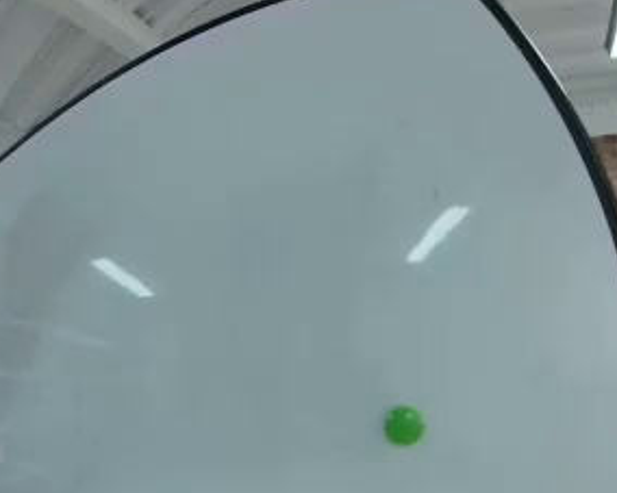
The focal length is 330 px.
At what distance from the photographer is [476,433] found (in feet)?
0.74

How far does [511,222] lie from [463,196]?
0.05 metres

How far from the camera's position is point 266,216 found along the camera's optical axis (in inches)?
13.25

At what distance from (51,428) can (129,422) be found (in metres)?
0.15

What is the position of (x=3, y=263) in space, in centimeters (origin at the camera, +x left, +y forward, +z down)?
(52.3, 42.9, -0.9)

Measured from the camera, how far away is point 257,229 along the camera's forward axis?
0.33 m

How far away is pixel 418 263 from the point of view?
0.949 ft

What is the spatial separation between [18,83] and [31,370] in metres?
2.02

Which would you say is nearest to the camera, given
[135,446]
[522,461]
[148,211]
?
[522,461]

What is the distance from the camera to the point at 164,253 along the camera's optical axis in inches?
13.67

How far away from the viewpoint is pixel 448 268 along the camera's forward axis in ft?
0.93

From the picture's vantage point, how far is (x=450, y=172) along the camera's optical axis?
1.038 ft

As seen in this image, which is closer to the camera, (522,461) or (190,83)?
(522,461)

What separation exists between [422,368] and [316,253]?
0.14 m

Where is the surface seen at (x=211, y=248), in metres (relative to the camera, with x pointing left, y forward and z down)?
(0.099, 0.335, 0.000)

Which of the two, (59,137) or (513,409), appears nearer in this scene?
(513,409)

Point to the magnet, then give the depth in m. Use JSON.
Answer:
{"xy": [400, 426], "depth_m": 0.239}

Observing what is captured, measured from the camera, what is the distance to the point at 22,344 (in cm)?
35.2
